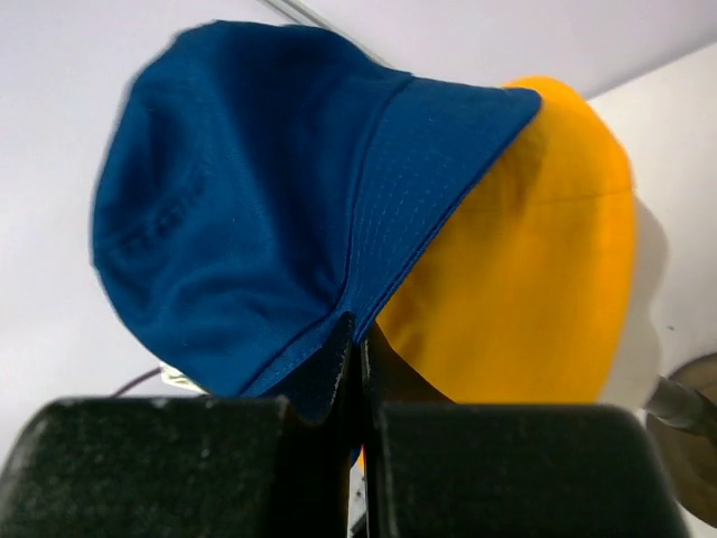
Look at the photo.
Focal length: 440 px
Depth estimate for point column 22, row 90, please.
About 66.0cm.
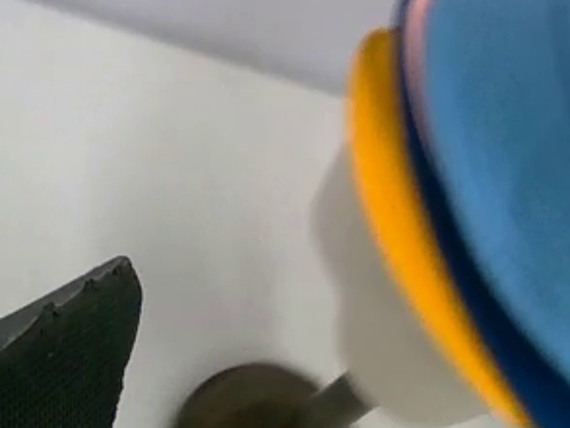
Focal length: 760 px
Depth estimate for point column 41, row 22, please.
About 75.0cm.
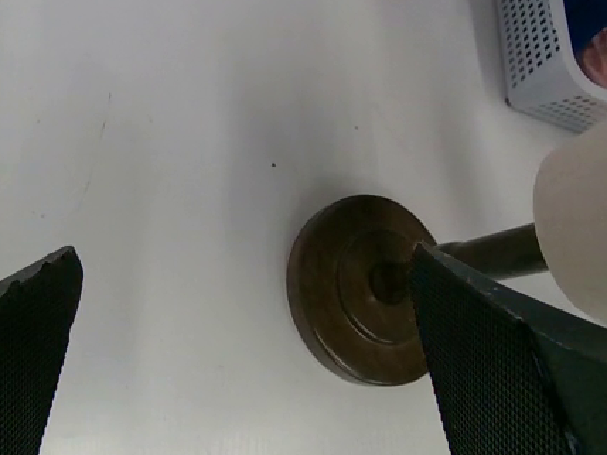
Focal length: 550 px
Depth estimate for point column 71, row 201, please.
About 36.6cm.
